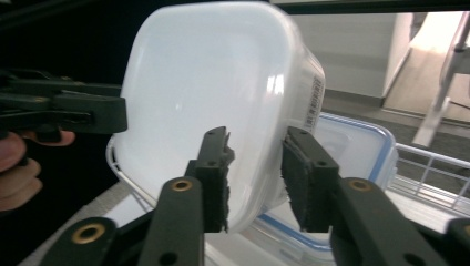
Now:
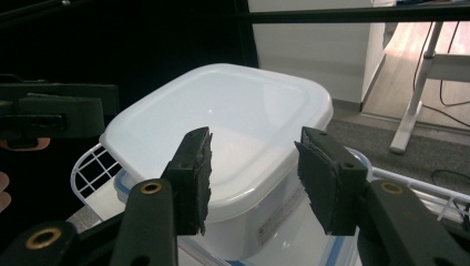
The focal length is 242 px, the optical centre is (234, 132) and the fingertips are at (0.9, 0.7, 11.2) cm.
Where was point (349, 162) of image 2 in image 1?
[378, 98]
